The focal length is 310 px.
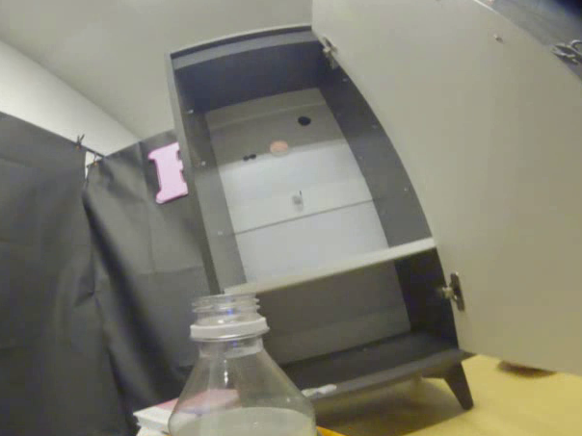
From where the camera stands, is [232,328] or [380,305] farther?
[380,305]

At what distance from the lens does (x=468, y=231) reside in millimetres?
401

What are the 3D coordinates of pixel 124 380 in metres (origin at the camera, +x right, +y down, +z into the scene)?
(-0.641, 0.710, 0.915)

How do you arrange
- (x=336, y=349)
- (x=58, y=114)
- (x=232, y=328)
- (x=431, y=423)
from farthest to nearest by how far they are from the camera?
(x=58, y=114), (x=336, y=349), (x=431, y=423), (x=232, y=328)

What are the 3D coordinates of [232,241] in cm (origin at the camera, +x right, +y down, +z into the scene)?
(-14.1, 6.3, 73.6)

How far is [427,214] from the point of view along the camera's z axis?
1.700 feet

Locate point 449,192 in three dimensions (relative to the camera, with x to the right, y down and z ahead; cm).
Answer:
(24.5, -5.4, 43.3)

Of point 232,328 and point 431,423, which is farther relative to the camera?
point 431,423

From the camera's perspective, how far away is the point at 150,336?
997 mm

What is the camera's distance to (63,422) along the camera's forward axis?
586 mm

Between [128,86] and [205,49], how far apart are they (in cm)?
231.8

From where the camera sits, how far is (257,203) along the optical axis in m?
0.839

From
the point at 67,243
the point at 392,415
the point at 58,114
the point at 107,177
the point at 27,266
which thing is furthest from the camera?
the point at 58,114

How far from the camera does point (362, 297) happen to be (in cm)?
75.7

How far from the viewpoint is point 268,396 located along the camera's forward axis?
0.314 ft

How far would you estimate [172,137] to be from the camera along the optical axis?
1464 mm

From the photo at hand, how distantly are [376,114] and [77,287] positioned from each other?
1220 millimetres

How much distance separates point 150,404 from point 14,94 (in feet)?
7.748

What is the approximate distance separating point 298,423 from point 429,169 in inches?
18.98

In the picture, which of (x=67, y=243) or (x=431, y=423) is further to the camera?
(x=67, y=243)

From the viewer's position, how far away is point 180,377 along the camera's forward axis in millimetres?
939

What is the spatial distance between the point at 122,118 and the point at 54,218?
227.6 cm

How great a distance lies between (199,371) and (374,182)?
747 mm
